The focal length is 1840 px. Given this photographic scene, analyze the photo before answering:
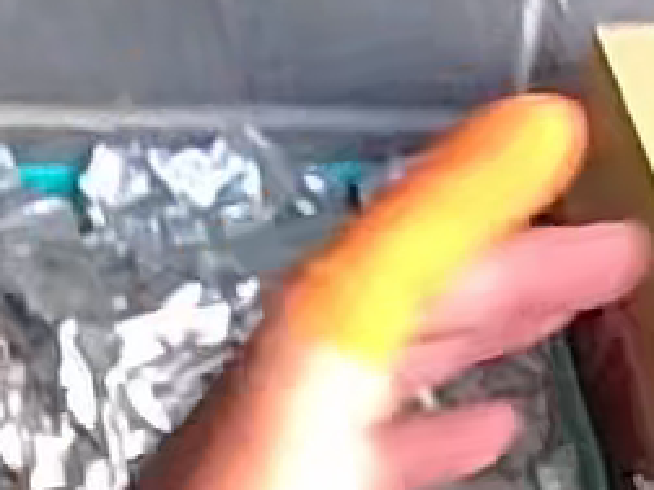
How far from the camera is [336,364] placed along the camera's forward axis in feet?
0.82

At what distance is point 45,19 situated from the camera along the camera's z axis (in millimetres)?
666

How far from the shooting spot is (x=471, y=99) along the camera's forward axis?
2.269 ft

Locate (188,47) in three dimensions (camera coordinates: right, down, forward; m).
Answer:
(-0.050, -0.072, 0.673)

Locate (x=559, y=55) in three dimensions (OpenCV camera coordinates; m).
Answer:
(0.087, -0.071, 0.682)

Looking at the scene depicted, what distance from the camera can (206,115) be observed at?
688 mm

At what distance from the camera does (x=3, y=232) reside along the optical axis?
660 millimetres

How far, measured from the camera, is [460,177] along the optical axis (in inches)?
10.51

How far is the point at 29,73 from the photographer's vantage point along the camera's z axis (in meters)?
0.68

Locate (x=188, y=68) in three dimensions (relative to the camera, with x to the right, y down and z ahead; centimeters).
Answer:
(-5.1, -6.4, 67.8)

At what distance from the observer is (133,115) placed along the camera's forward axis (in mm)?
691

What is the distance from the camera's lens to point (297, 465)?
0.24 metres
